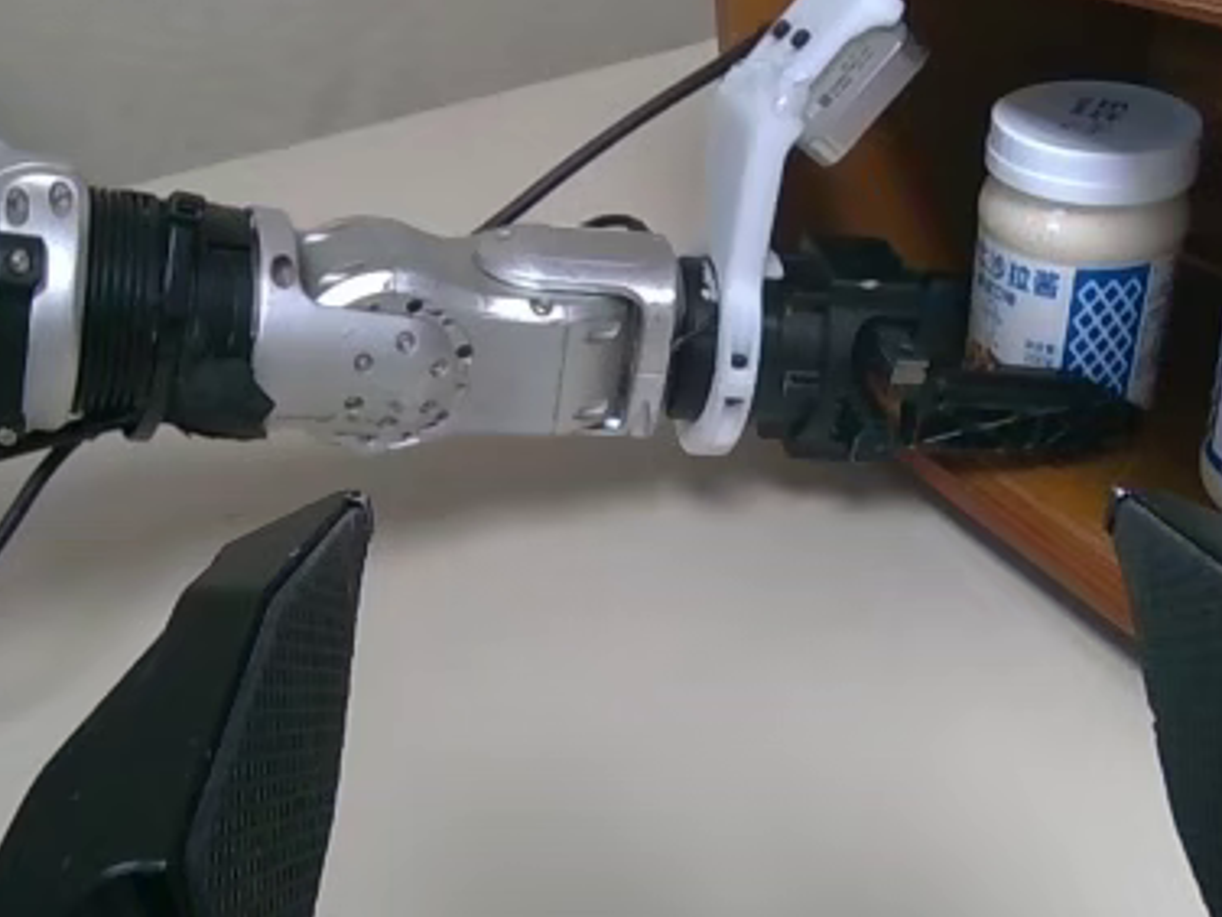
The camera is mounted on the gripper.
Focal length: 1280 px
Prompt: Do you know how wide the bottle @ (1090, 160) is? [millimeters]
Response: 51

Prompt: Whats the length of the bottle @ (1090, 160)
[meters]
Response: 0.077

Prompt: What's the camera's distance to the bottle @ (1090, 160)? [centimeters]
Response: 31.7

